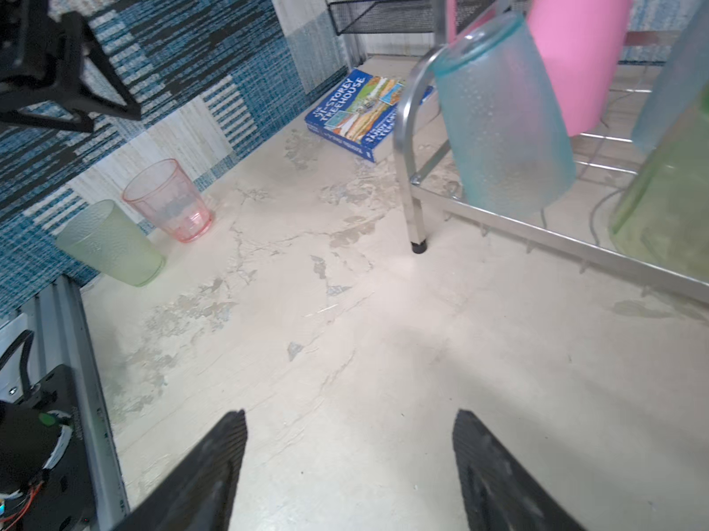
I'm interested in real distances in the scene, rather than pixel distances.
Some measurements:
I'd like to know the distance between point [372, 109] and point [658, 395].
17.2 inches
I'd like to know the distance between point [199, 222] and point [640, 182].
18.7 inches
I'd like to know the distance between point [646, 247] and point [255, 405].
11.9 inches
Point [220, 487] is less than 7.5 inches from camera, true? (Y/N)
Y
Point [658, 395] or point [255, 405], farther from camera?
Point [255, 405]
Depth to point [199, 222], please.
17.2 inches
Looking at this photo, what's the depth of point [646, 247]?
7.1 inches
